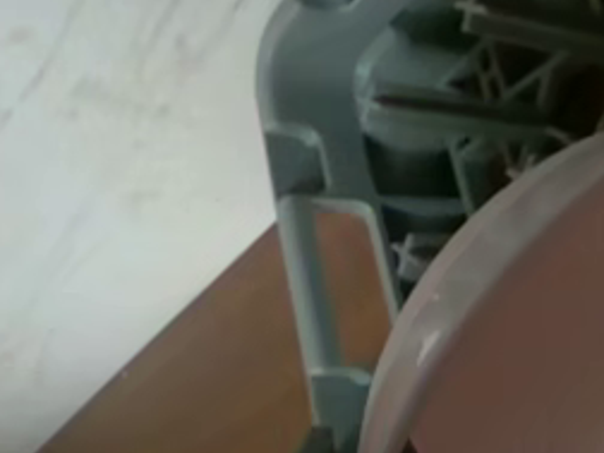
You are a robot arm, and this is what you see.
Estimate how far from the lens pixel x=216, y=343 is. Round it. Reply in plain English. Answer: The z-distance from the camera to pixel x=216, y=343 is 0.59 meters.
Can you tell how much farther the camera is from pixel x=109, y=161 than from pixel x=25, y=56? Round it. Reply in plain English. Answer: Compared with pixel x=25, y=56, pixel x=109, y=161 is farther from the lens by 0.09 meters.
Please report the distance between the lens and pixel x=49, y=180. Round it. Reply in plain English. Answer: In camera coordinates, pixel x=49, y=180 has a depth of 0.41 meters.
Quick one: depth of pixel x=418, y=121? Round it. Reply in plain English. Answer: Along the camera's viewing axis, pixel x=418, y=121 is 0.27 meters out.
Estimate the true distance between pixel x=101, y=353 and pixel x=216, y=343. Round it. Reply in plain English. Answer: distance from pixel x=101, y=353 to pixel x=216, y=343 is roughly 0.17 meters
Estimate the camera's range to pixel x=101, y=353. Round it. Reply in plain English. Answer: The depth of pixel x=101, y=353 is 0.71 meters.
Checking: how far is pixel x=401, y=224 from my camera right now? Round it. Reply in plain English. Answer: Pixel x=401, y=224 is at a depth of 0.31 meters.
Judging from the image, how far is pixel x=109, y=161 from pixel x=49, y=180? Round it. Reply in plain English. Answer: The actual distance between pixel x=109, y=161 and pixel x=49, y=180 is close to 0.03 meters.
